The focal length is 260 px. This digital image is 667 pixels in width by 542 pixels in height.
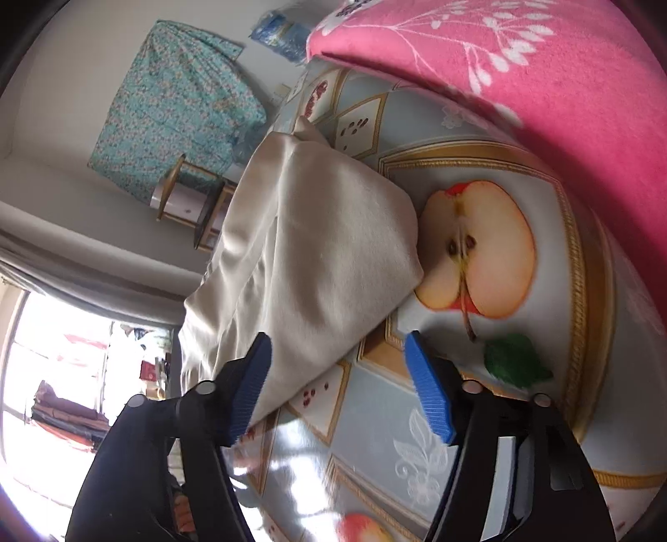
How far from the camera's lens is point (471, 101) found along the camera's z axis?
0.14 metres

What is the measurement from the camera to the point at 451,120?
0.409 ft

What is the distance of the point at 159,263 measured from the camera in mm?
1394

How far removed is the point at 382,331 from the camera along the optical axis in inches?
5.47

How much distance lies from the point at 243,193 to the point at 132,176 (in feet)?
6.48

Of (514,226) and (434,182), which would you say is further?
(434,182)

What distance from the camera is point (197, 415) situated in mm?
58

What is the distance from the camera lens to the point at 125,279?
4.398ft

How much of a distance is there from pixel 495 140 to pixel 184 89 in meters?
1.91

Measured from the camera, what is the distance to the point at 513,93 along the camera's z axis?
100mm

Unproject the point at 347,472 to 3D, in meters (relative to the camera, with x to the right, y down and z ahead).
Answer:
(0.005, 0.137, 0.136)

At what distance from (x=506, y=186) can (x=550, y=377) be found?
0.08m

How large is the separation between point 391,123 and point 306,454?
261 mm

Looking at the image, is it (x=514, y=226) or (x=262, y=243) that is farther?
(x=262, y=243)

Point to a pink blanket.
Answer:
(542, 84)

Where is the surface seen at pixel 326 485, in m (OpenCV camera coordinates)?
(-0.011, 0.160, 0.144)

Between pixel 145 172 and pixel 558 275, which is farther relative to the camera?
pixel 145 172

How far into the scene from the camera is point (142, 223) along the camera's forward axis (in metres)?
1.43
